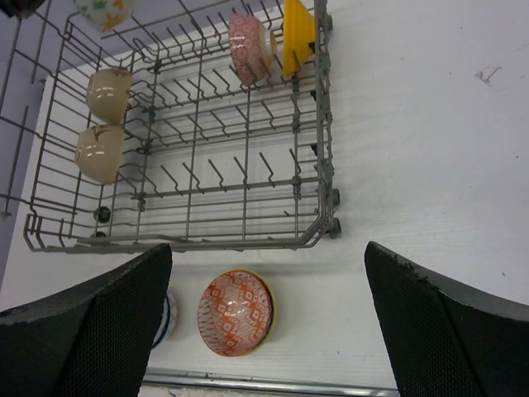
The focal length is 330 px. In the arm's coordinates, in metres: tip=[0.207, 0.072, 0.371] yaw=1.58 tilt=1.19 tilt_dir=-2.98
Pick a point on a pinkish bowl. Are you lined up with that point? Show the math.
Pinkish bowl: at (249, 37)
Spot straight below the gripper: (357, 281)
Offset right in the image ≈ -0.123 m
Offset up in the image ≈ 0.360 m
Image right, in the arm's axes = (cos(yaw), sin(yaw)) = (cos(1.58), sin(1.58)) = (-0.009, 1.000)
Image up, in the arm's axes = (-sin(yaw), cos(yaw)) = (-1.000, -0.009)
Move = offset right * image right + offset up * image up = -0.123 * (-0.009, 1.000) + 0.360 * (-1.000, -0.009) = (-0.359, -0.126) m
Goal = tip + move = (0.207, 0.072) + (-0.359, -0.126) = (-0.152, -0.054) m
Distance to move = sqrt((-0.359)^2 + (-0.126)^2) = 0.380 m
Lined up (within 0.02 m)? 0.380 >= 0.02, so no
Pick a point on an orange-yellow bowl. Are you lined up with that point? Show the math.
Orange-yellow bowl: at (296, 33)
Spot straight below the gripper: (357, 281)
Offset right in the image ≈ -0.047 m
Offset up in the image ≈ 0.342 m
Image right, in the arm's axes = (cos(yaw), sin(yaw)) = (cos(1.58), sin(1.58)) = (-0.009, 1.000)
Image up, in the arm's axes = (-sin(yaw), cos(yaw)) = (-1.000, -0.009)
Move = offset right * image right + offset up * image up = -0.047 * (-0.009, 1.000) + 0.342 * (-1.000, -0.009) = (-0.342, -0.050) m
Goal = tip + move = (0.207, 0.072) + (-0.342, -0.050) = (-0.135, 0.022) m
Distance to move = sqrt((-0.342)^2 + (-0.050)^2) = 0.346 m
Lined up (within 0.02 m)? 0.346 >= 0.02, so no
